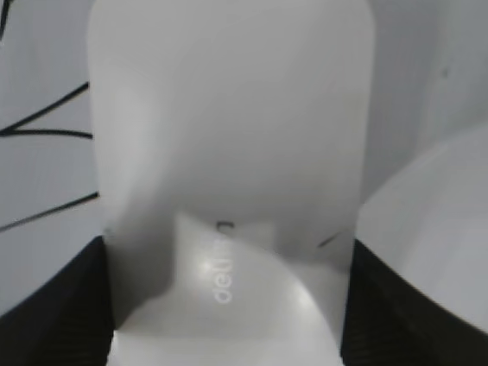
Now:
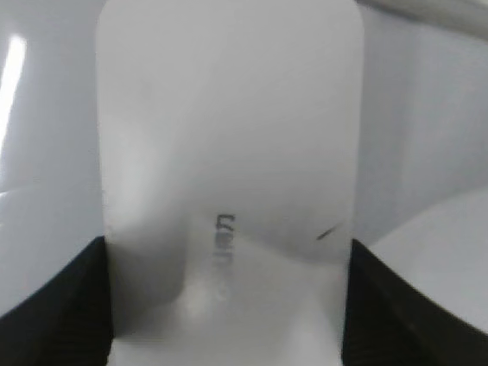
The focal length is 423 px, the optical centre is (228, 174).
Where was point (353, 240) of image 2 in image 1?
on the gripper
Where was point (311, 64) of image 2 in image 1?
out of view
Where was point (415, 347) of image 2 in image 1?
on the gripper
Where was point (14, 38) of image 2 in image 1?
out of view
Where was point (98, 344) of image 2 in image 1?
on the gripper
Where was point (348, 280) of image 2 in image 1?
on the gripper
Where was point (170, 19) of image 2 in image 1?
out of view
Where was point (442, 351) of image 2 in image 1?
on the gripper
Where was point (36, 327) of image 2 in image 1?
on the gripper
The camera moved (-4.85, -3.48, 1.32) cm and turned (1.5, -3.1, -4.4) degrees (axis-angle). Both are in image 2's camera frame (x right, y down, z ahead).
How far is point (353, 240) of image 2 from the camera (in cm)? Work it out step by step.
Same point in image 1: it moves with the camera, so can't triangulate
Estimated depth: about 11.1 cm
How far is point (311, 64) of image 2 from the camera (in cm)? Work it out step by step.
Same point in image 1: out of view, so can't triangulate
Estimated depth: about 9.0 cm
